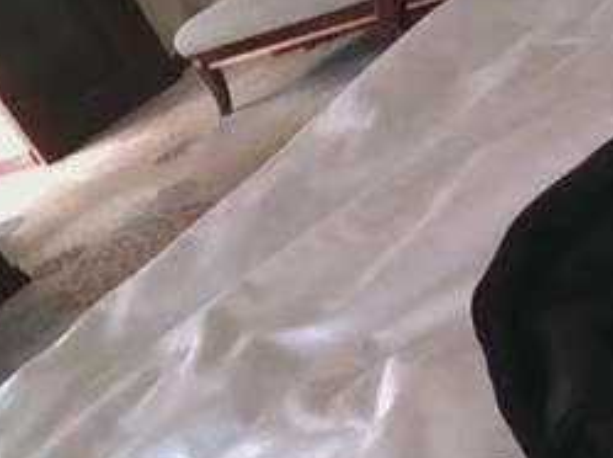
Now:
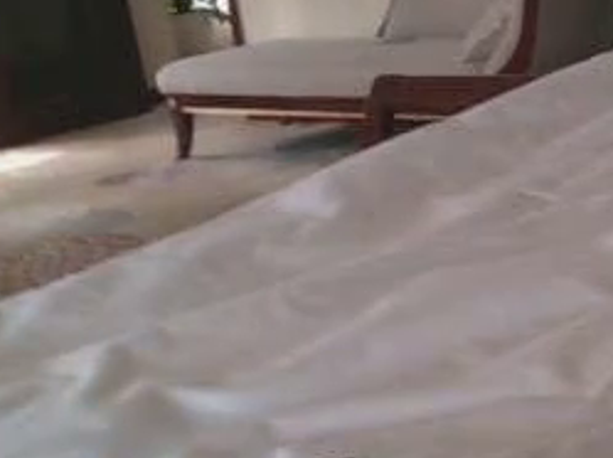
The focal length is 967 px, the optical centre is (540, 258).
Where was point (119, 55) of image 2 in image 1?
[133, 33]
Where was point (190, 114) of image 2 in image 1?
[218, 68]
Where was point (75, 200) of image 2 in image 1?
[143, 185]
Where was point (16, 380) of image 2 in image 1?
[135, 368]
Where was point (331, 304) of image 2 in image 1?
[394, 211]
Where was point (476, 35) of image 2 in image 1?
out of view
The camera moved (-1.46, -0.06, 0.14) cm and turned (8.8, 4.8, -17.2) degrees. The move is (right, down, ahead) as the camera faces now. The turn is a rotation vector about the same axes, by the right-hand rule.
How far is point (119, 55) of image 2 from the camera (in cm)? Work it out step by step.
Same point in image 1: (133, 33)
Lens distortion: small
Without the rotation = (133, 33) rotated by (-8.8, -4.8, 17.2) degrees = (115, 56)
Parallax in x = 115 - 119 = -4 px, too small to triangulate
Depth by eye ≈ 480.4 cm
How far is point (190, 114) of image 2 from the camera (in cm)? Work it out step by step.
Same point in image 1: (218, 68)
Lens distortion: small
Without the rotation = (218, 68) rotated by (-8.8, -4.8, 17.2) degrees = (186, 115)
Parallax in x = 186 - 190 = -4 px, too small to triangulate
Depth by eye ≈ 386.2 cm
